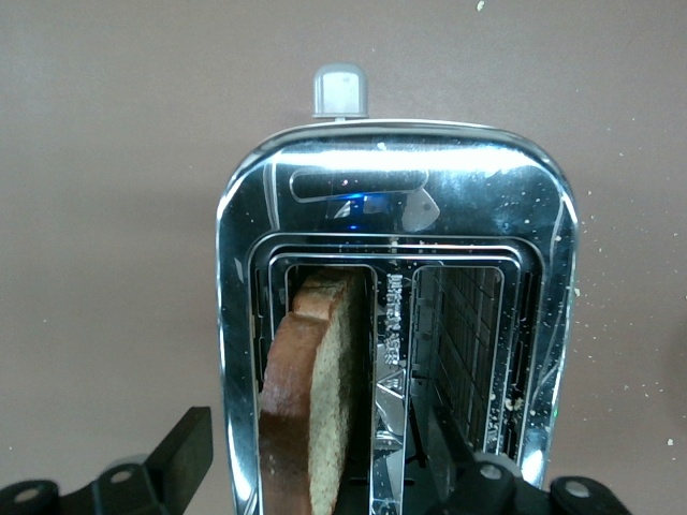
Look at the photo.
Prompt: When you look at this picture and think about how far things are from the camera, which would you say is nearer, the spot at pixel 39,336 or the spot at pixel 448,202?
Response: the spot at pixel 448,202

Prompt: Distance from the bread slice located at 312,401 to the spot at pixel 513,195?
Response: 10.7 cm

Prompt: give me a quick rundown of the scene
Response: A shiny metal toaster sits on a plain brownish surface, seen from above, with a piece of bread in its left slot. Crumbs are scattered to the right of it. Black gripper fingers show at the bottom of the frame.

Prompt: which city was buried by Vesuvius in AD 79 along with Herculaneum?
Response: Pompeii was buried along with Herculaneum.

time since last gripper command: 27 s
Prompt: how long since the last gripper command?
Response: 27 s

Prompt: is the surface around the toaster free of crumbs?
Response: No, there are crumbs on it.

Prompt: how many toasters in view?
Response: Just one

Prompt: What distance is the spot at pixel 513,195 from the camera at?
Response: 15.8 cm

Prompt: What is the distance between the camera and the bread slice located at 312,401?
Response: 14.8 cm

